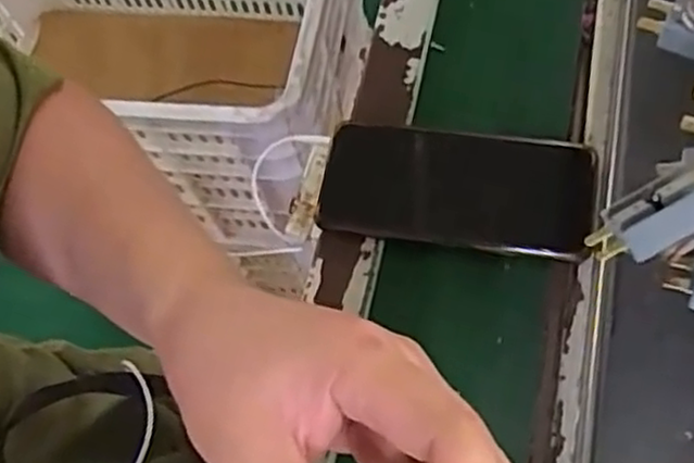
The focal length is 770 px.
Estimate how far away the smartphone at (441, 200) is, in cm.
46.6
